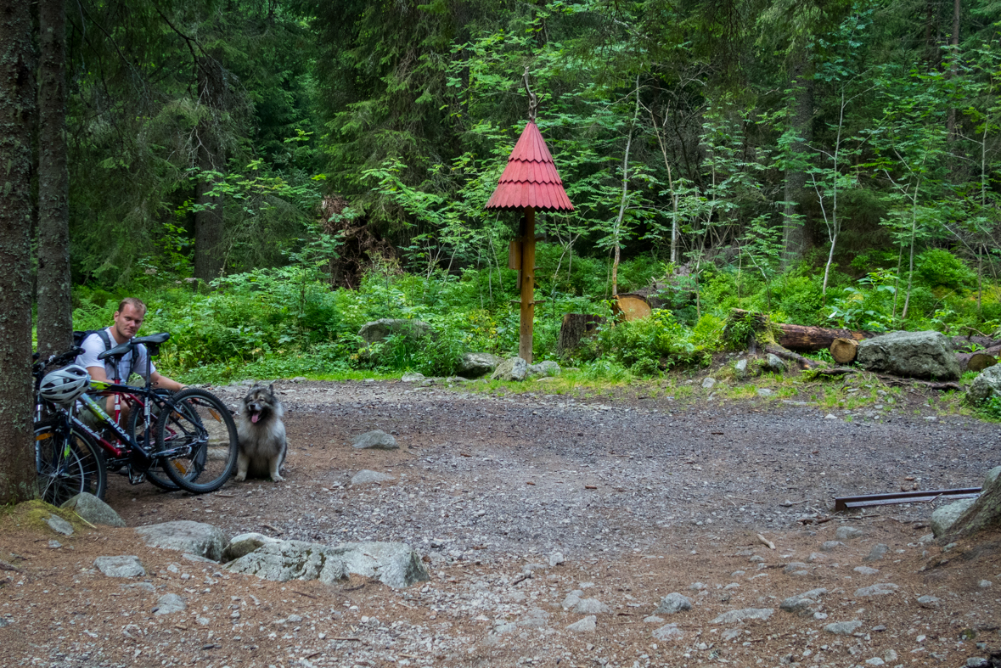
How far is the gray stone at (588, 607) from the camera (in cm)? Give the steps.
Endpoints: (572, 609), (609, 609)
Actual span ≈ 19.0 cm
Apparent span = 609 - 572 = 37 px
Focal length ≈ 700 px
Depth = focal length * actual span / apparent span = 700 * 19.0 / 37 = 359.5 cm
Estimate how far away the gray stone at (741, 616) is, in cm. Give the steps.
Endpoints: (713, 619), (772, 614)
Actual span ≈ 27.8 cm
Apparent span = sqrt((772 - 713)^2 + (619 - 614)^2) = 59 px
Depth = focal length * actual span / apparent span = 700 * 27.8 / 59 = 329.8 cm
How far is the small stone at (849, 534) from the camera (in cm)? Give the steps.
Endpoints: (834, 536), (862, 531)
Actual span ≈ 18.1 cm
Apparent span = sqrt((862 - 834)^2 + (536 - 531)^2) = 28 px
Depth = focal length * actual span / apparent span = 700 * 18.1 / 28 = 452.5 cm
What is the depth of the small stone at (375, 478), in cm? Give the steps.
Endpoints: (350, 481), (394, 478)
Actual span ≈ 37.7 cm
Apparent span = sqrt((394 - 350)^2 + (481 - 478)^2) = 44 px
Depth = focal length * actual span / apparent span = 700 * 37.7 / 44 = 599.8 cm
